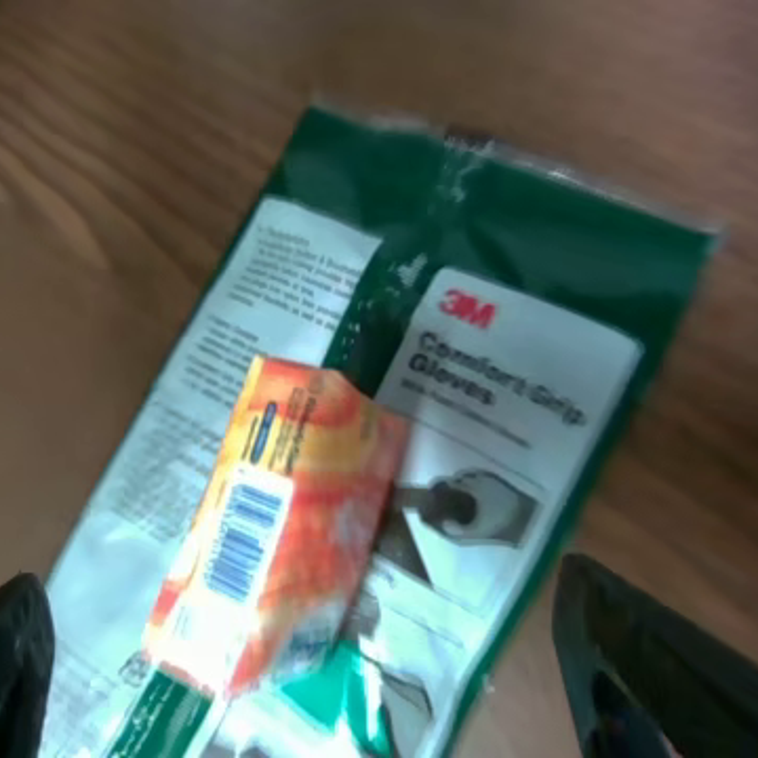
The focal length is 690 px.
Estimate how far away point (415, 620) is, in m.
0.182
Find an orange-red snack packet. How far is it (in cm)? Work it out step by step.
Position in the image: (262, 582)
Endpoints: (217, 694), (344, 378)
Apparent size = sqrt((344 - 217)^2 + (694 - 378)^2) = 341 px
Actual size ≈ 7.5 cm
Depth = focal length * actual size / apparent size = 690 * 7.5 / 341 = 15.2 cm
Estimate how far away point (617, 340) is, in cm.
19.4
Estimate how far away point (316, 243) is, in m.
0.227
